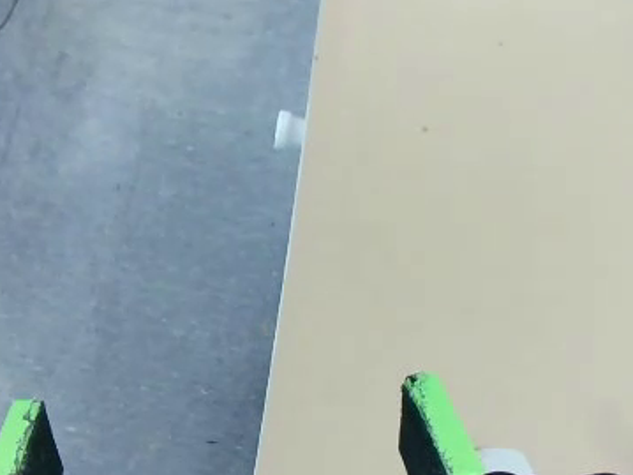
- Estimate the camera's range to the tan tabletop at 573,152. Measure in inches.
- About 16.8 in.
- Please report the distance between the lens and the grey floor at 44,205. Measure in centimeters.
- About 127.2 cm.
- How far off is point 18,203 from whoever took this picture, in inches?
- About 49.9 in.
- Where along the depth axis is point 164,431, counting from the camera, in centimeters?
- About 118.2 cm.
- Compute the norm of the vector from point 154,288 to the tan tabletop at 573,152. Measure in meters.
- About 0.984 m.
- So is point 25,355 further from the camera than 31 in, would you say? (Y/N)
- Y.
